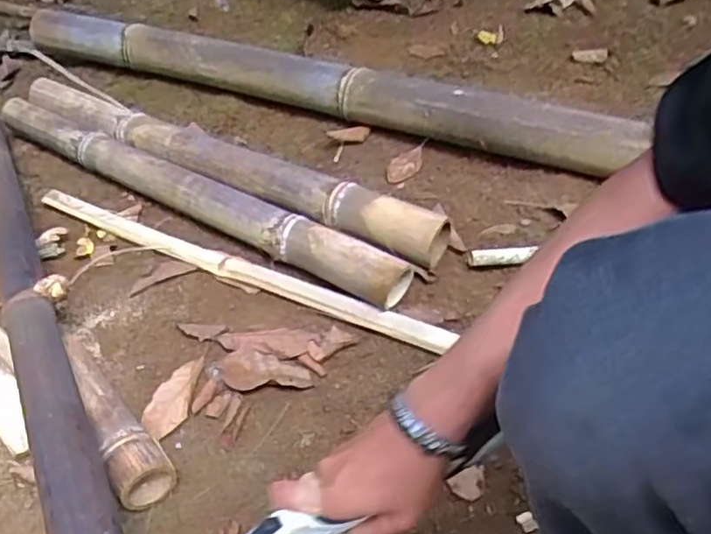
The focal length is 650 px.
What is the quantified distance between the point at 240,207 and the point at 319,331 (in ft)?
0.786

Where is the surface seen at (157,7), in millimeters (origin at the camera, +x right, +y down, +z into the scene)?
(-486, -629, 1605)

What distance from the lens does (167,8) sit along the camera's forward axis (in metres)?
1.598

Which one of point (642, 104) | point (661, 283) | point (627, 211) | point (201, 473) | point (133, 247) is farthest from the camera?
point (642, 104)

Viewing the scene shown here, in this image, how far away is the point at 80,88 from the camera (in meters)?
1.224

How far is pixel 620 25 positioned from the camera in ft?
4.807

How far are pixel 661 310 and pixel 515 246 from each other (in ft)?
2.371

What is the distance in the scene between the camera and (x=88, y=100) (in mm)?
1200

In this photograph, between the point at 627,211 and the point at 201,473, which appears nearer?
the point at 627,211

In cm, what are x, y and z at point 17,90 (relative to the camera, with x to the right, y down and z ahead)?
(-76.3, -39.8, 142.0)

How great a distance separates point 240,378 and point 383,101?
55.3 centimetres

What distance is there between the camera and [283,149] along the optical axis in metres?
1.180

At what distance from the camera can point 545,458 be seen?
26.3 centimetres

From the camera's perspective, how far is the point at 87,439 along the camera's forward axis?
0.601 meters

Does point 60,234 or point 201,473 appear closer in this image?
point 201,473

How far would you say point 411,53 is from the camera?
1.361 metres

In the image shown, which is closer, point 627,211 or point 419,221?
point 627,211

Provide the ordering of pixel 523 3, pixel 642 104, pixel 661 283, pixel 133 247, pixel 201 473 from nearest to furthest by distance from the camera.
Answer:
pixel 661 283, pixel 201 473, pixel 133 247, pixel 642 104, pixel 523 3

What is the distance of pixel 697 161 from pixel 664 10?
50.31 inches

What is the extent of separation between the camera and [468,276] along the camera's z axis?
3.064 feet

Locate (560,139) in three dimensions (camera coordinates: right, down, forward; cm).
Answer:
(29.9, -18.5, 104.5)

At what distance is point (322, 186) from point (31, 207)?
527 mm
